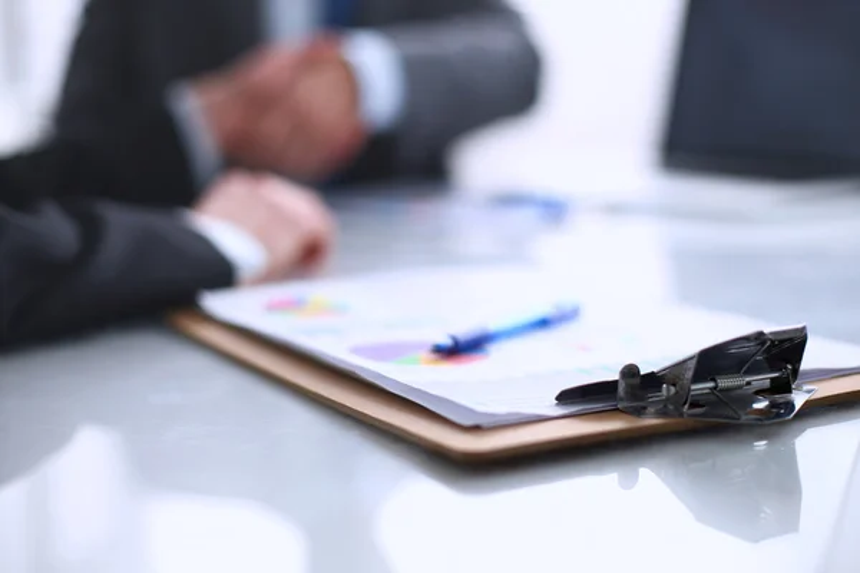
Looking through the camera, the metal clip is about 807 millimetres away.
